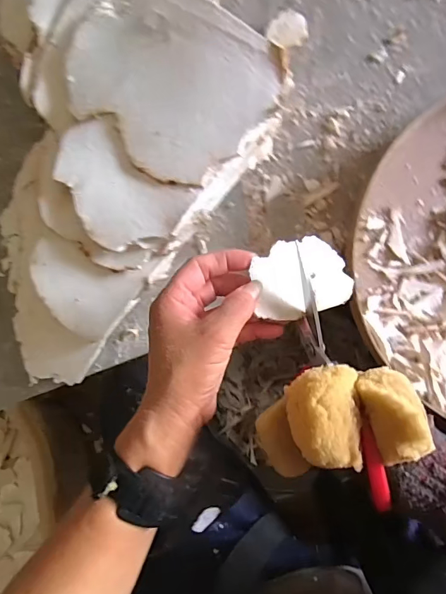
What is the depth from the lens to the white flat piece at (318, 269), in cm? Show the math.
Opposite edges: (249, 278), (352, 279)
Real size across the line of sight ≈ 7.5 cm
Size in pixels = sqrt((352 - 249)^2 + (279 - 278)^2) = 103 px
Focal length ≈ 430 px
Depth = focal length * real size / size in pixels = 430 * 7.5 / 103 = 31.3 cm
